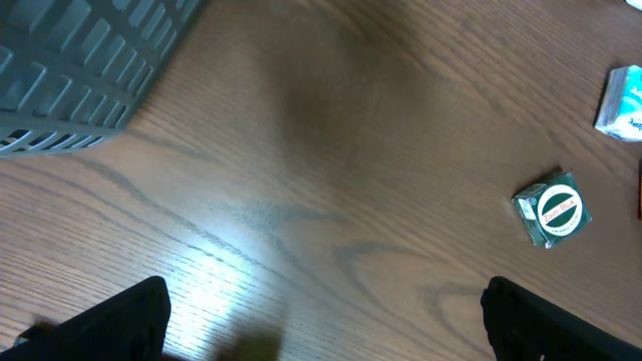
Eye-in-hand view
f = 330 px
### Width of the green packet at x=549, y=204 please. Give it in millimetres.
Roughly 66 millimetres.

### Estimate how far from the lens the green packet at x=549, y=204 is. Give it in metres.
I'd say 0.350 metres.

